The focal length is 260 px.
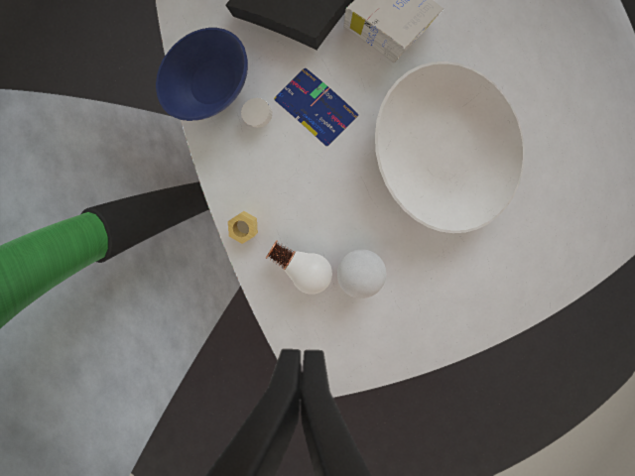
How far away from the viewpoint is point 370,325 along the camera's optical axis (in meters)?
0.351

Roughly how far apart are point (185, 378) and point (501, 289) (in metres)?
1.789

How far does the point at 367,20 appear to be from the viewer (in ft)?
0.664

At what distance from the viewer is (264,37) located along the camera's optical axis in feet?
0.816

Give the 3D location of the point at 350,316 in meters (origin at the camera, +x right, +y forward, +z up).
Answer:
(0.045, 0.347, -0.108)

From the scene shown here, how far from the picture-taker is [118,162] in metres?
0.534

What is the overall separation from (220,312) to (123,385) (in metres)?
0.503

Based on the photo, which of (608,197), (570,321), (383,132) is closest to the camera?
(383,132)

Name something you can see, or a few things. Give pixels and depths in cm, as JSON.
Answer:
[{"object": "ball", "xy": [361, 274], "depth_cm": 27.1}, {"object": "nut", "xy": [236, 231], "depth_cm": 30.9}, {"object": "box", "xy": [390, 23], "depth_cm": 20.2}, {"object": "bulb", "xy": [303, 268], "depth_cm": 28.4}, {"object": "card", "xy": [316, 106], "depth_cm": 27.3}, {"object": "cap", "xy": [256, 112], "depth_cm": 26.0}]

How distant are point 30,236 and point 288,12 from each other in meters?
0.391

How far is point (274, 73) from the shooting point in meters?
0.263

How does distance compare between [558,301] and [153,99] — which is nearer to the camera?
[558,301]

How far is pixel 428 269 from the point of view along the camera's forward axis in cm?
32.5

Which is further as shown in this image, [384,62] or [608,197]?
[608,197]

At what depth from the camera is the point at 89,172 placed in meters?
0.429

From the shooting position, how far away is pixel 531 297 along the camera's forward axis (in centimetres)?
33.7

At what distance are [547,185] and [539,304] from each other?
21.1 centimetres

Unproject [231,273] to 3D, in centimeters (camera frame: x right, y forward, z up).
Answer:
(-36.0, 105.8, -14.8)
